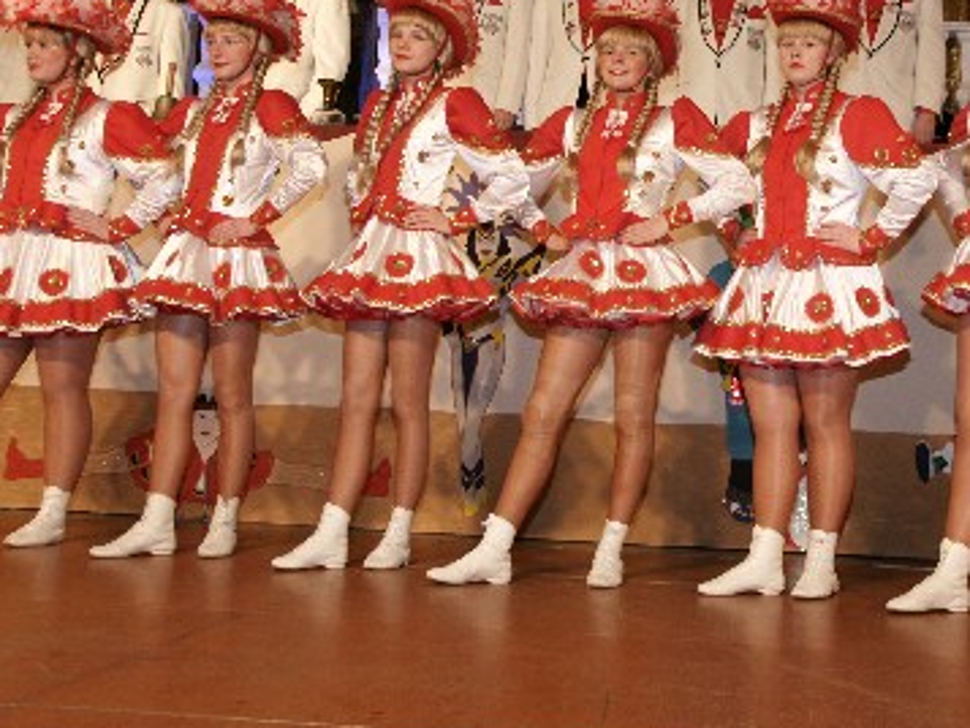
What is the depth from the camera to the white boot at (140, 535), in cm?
375.7
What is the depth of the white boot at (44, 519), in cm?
390.9
